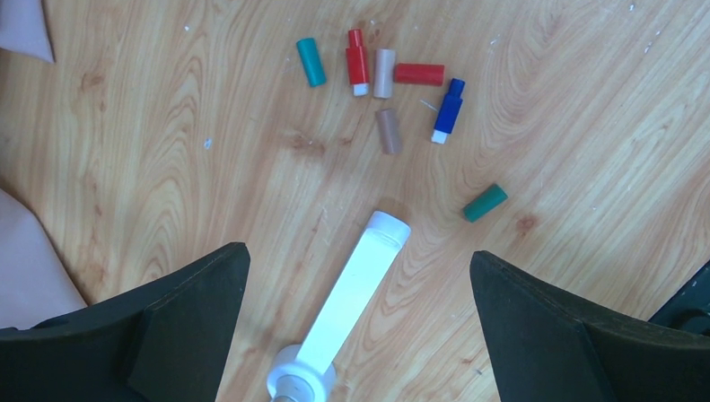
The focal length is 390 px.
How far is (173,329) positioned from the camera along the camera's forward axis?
3.63 inches

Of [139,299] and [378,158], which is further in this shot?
[378,158]

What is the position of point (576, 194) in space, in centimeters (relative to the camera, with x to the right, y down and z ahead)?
(15.0, -0.5, 26.0)

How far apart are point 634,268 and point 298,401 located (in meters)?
0.277

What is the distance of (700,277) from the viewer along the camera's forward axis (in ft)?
0.853

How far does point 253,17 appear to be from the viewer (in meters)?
0.266

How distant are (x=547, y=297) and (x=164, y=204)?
12.53 inches

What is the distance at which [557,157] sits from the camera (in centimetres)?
25.5

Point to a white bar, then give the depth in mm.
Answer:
[352, 292], 299 mm

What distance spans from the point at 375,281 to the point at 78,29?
11.64 inches

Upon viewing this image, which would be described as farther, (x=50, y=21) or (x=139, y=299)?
(x=50, y=21)

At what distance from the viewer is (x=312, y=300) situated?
333mm

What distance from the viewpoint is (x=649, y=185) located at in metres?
0.248

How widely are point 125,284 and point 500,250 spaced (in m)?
0.344

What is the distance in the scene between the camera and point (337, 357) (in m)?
0.348

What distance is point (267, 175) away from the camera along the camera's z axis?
0.994ft

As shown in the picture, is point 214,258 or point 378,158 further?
point 378,158

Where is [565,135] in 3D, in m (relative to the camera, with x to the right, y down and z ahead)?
(0.137, -0.043, 0.249)
